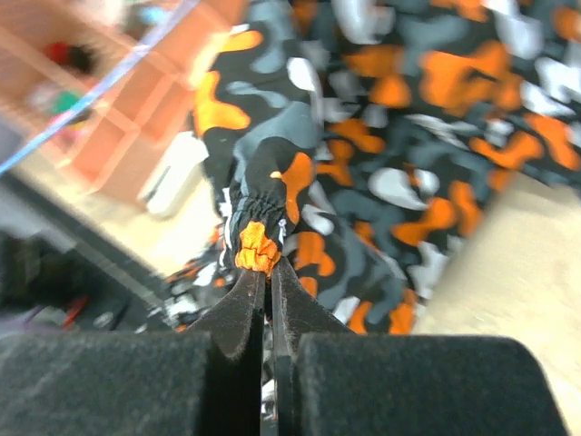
Prompt: depth from camera for the surface at x=75, y=312
Answer in inches.
Response: 19.1 inches

Prompt: What's the camera's distance to the surface at x=565, y=160? Answer in inches.
Response: 12.7 inches

Prompt: Check: the surface at x=339, y=399 nearer than 3 inches to camera? Yes or no?
Response: yes

Prompt: distance camera the surface at x=433, y=296
Answer in inches.
Response: 14.4 inches

Prompt: Which one is more distant from the lens: the surface at x=83, y=328 or the surface at x=370, y=159?
Response: the surface at x=83, y=328

Prompt: How far back from the lens is the surface at x=458, y=232? Answer in inches.
Response: 13.3 inches

Prompt: What's the 3D distance the surface at x=75, y=312 to the surface at x=83, y=328? Answer in inches.
Response: 0.9 inches

